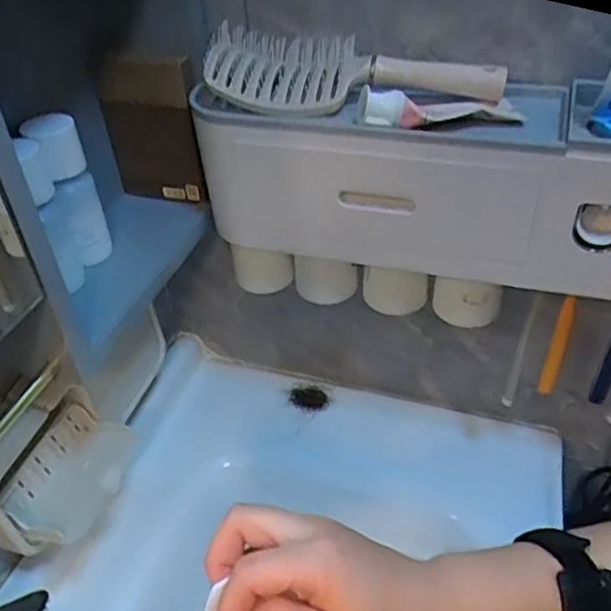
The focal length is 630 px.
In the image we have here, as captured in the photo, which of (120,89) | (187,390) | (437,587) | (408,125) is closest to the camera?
(437,587)

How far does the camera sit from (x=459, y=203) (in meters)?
0.494

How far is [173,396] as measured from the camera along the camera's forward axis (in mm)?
746

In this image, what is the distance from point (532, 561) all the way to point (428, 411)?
1.445 feet

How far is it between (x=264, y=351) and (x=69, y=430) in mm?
305

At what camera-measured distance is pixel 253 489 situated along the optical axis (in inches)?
28.02

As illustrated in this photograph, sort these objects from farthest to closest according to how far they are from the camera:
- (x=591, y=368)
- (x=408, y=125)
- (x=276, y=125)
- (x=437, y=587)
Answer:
1. (x=591, y=368)
2. (x=276, y=125)
3. (x=408, y=125)
4. (x=437, y=587)

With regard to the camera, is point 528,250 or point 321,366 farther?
point 321,366

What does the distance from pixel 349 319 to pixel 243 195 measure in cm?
23.1

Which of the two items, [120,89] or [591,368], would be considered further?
[591,368]

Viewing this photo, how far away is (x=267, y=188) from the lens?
0.554m

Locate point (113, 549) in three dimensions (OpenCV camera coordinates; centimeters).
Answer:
(-19.8, 25.2, 64.6)

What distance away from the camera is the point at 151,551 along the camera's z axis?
65.1cm

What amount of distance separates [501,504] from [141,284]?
474mm

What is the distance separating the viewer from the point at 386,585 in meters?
0.308

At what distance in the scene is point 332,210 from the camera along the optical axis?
545 millimetres

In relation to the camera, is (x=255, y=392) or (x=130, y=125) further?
(x=255, y=392)

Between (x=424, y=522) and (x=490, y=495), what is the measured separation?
85 millimetres

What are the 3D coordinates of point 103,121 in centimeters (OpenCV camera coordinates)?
(-20.0, -18.1, 61.8)

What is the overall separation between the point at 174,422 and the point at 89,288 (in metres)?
0.225

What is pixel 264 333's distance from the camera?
2.714 feet

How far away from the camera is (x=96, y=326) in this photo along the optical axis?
1.756ft

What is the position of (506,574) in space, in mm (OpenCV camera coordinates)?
(108, 144, 336)
